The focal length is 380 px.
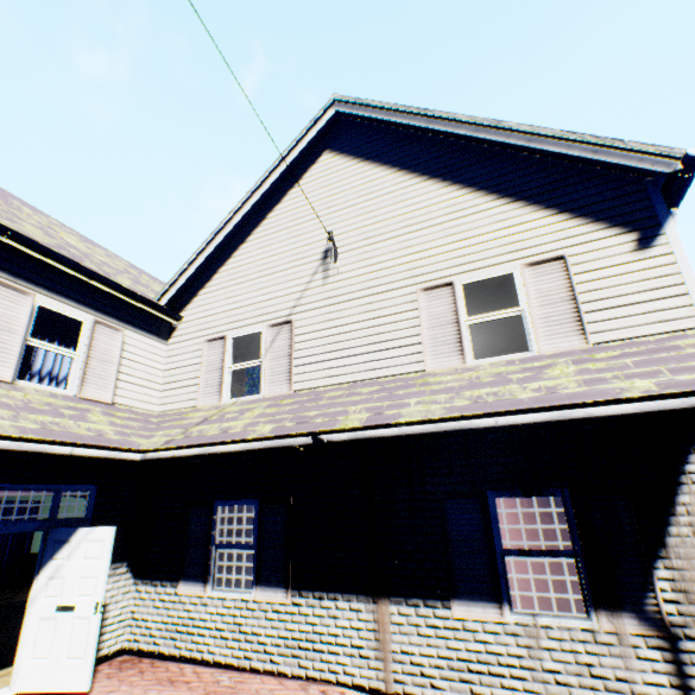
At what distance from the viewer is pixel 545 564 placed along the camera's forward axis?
8.10 meters

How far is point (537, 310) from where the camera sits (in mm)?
6013

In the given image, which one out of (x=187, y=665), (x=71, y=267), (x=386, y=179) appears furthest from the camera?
(x=386, y=179)

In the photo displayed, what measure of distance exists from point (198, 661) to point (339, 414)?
522 cm

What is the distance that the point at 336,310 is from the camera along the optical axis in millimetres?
7582

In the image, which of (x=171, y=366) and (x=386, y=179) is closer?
(x=386, y=179)

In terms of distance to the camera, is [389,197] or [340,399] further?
[389,197]

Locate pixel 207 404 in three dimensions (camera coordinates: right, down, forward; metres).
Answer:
(-3.02, 1.23, 8.12)

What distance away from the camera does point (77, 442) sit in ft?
18.9

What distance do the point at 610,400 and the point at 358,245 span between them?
5.30m

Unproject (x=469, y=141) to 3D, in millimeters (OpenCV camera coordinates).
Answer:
(2400, -4023, 7604)

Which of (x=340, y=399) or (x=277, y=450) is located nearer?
(x=277, y=450)

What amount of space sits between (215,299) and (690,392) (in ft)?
28.2

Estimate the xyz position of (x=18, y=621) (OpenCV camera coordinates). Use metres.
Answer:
(-7.84, 6.54, 8.79)

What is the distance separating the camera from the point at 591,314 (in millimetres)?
5705

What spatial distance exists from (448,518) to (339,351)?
341cm

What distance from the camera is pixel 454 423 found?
4.57m

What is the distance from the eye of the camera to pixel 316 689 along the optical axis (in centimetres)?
535

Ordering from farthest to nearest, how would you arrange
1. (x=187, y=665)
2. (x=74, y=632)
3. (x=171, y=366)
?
(x=171, y=366) → (x=187, y=665) → (x=74, y=632)

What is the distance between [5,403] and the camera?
5.56 m

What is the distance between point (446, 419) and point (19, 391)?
668cm

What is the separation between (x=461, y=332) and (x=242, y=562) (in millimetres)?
8722

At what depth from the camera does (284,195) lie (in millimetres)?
9318
